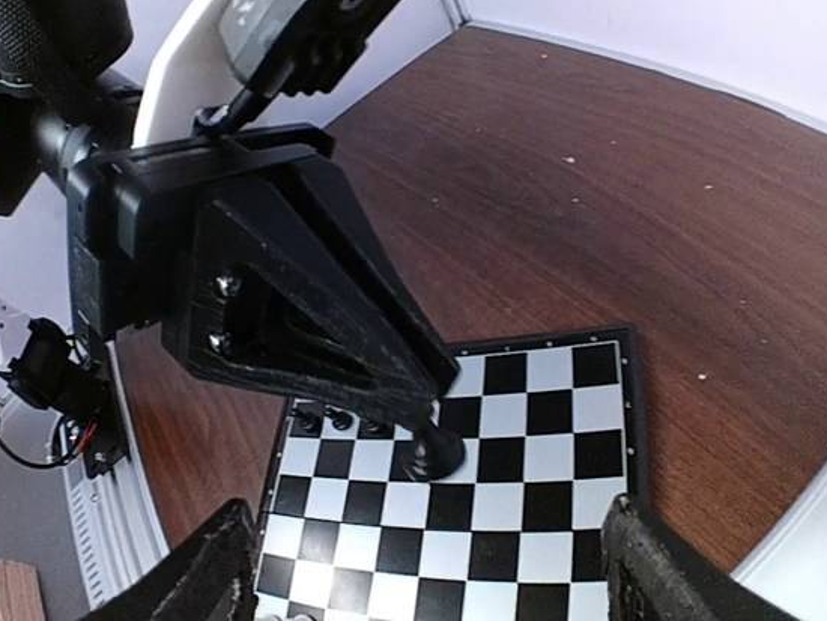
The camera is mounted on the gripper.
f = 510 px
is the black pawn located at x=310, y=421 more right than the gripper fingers Nope.
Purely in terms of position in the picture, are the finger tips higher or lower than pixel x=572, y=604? In the picture, the finger tips appear higher than pixel x=572, y=604.
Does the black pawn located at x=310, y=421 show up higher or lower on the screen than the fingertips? The black pawn located at x=310, y=421 is higher in the camera image.
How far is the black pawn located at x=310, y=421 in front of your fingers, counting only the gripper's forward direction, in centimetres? Something like 23.1 cm.
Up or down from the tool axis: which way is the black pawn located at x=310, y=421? Move down.
